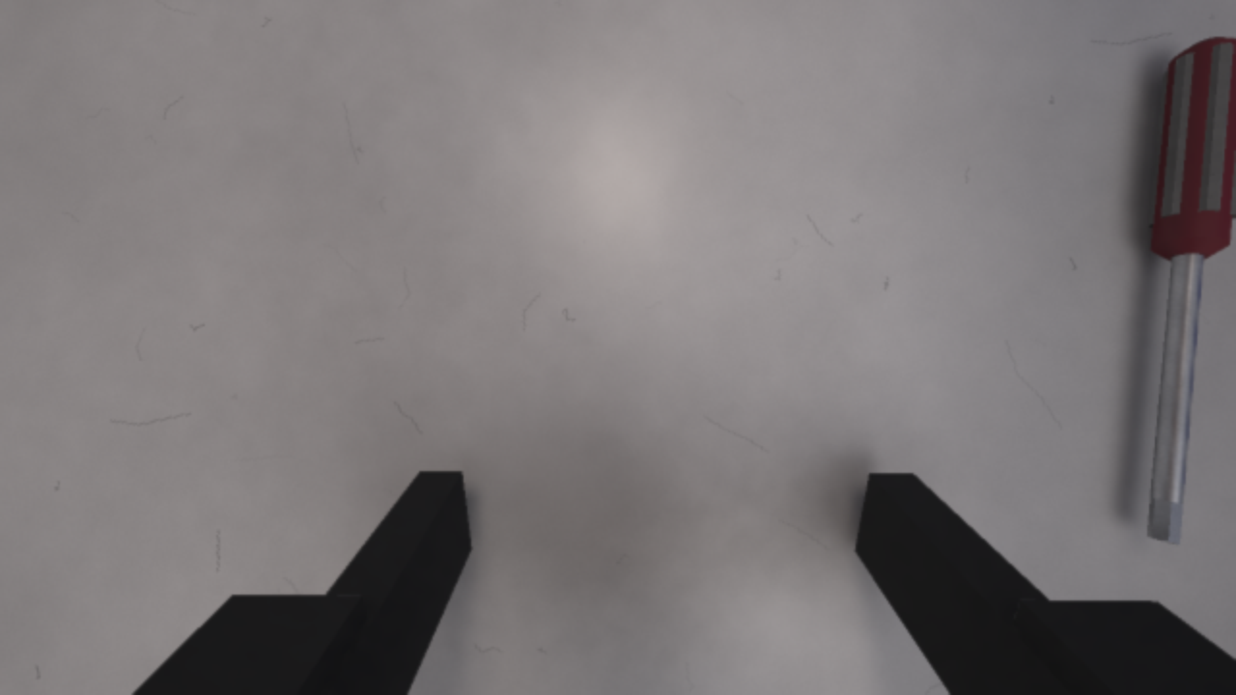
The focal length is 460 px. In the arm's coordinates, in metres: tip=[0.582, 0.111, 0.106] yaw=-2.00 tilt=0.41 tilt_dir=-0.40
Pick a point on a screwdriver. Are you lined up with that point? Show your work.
Screwdriver: at (1188, 238)
Spot straight below the gripper: (661, 505)
Error right in the image ≈ 0.135 m
Error up in the image ≈ 0.071 m
Image right, in the arm's axes = (cos(yaw), sin(yaw)) = (cos(-2.00), sin(-2.00)) = (-0.416, -0.909)
Image up, in the arm's axes = (-sin(yaw), cos(yaw)) = (0.909, -0.416)
Move = error right × image right + error up × image up = 0.135 × (-0.416, -0.909) + 0.071 × (0.909, -0.416) = (0.008, -0.152) m
New position = tip + move = (0.582, 0.111) + (0.008, -0.152) = (0.590, -0.041) m
Length of the move = √(0.008² + (-0.152)²) = 0.152 m
Lined up (within 0.02 m)? 0.152 ≥ 0.02, so no
